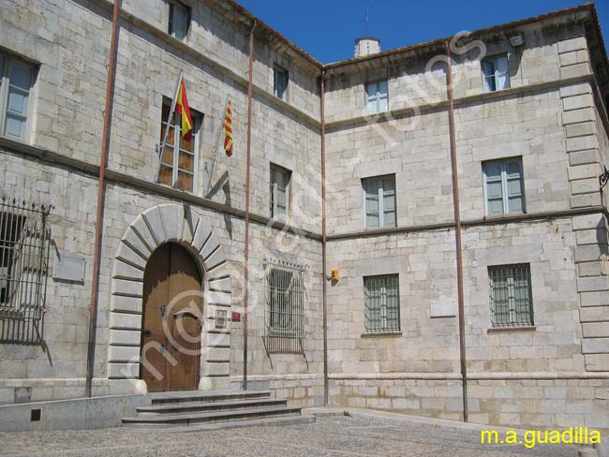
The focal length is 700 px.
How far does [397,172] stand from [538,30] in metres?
4.19

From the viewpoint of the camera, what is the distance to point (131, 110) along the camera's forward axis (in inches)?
470

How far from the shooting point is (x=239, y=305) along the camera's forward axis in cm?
1362

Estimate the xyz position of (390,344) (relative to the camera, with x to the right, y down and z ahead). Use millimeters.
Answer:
(1847, 2493, 15055)

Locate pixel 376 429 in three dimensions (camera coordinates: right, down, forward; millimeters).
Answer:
(1144, 3209, 11156)

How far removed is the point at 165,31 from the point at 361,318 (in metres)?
7.32

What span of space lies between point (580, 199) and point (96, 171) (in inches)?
359

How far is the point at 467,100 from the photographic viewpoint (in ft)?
50.1

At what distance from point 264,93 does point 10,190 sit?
22.1 feet

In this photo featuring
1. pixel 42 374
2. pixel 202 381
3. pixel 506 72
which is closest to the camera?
pixel 42 374

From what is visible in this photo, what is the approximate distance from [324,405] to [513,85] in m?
8.02

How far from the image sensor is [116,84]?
11727 millimetres

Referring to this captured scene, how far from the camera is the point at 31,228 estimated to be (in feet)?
32.6

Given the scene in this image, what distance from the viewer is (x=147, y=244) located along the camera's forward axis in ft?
38.8

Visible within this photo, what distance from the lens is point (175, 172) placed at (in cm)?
1276

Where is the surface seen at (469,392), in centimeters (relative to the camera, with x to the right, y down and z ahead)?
(332, 330, 1402)

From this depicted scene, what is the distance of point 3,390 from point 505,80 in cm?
1147

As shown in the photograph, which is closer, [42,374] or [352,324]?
[42,374]

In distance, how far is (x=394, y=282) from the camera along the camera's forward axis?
15.4 m

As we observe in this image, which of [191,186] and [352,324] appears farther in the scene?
[352,324]

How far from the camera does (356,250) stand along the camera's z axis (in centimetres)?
1591

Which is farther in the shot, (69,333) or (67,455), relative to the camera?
(69,333)

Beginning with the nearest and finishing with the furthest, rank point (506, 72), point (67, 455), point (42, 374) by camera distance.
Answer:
point (67, 455)
point (42, 374)
point (506, 72)
